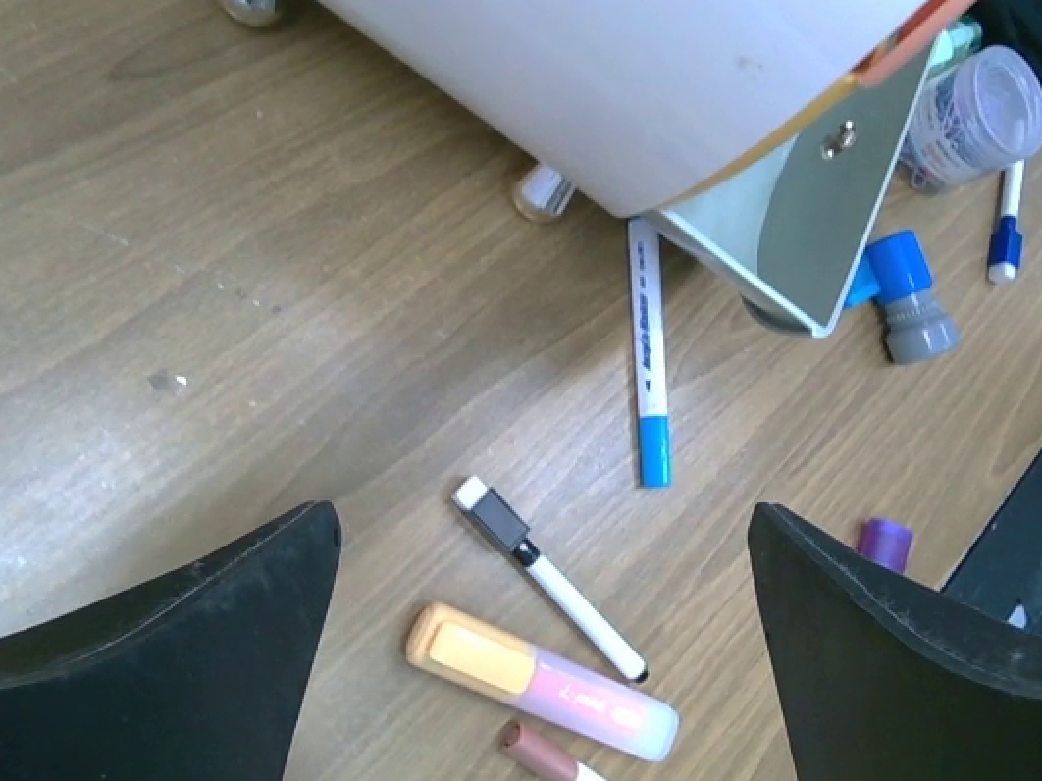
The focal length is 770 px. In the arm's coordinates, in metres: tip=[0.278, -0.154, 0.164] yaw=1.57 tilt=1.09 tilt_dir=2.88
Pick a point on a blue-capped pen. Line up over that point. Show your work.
Blue-capped pen: at (1007, 238)
Spot straight below the gripper: (383, 530)
Gap right in the picture ≈ 0.352 m
Gap up in the picture ≈ 0.169 m
Picture right, in the arm's axes = (cos(yaw), sin(yaw)) = (cos(1.57), sin(1.57)) = (0.001, 1.000)
Picture up, in the arm's axes = (-sin(yaw), cos(yaw)) = (-1.000, 0.001)
Move = gap right × picture right + gap up × picture up = 0.352 × (0.001, 1.000) + 0.169 × (-1.000, 0.001) = (-0.169, 0.352) m
Goal = tip + move = (0.278, -0.154) + (-0.169, 0.352) = (0.109, 0.198) m
Length of the move = √((-0.169)² + 0.352²) = 0.390 m
Lined up to begin with (within 0.02 m)? 0.390 ≥ 0.02, so no
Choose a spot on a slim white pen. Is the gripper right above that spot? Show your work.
Slim white pen: at (497, 520)
Spot straight below the gripper: (383, 530)
Gap right in the picture ≈ 0.040 m
Gap up in the picture ≈ 0.004 m
Picture right, in the arm's axes = (cos(yaw), sin(yaw)) = (cos(1.57), sin(1.57)) = (0.001, 1.000)
Picture up, in the arm's axes = (-sin(yaw), cos(yaw)) = (-1.000, 0.001)
Move = gap right × picture right + gap up × picture up = 0.040 × (0.001, 1.000) + 0.004 × (-1.000, 0.001) = (-0.004, 0.040) m
Goal = tip + move = (0.278, -0.154) + (-0.004, 0.040) = (0.274, -0.114) m
Length of the move = √((-0.004)² + 0.040²) = 0.040 m
Lined up (within 0.02 m)? 0.040 ≥ 0.02, so no
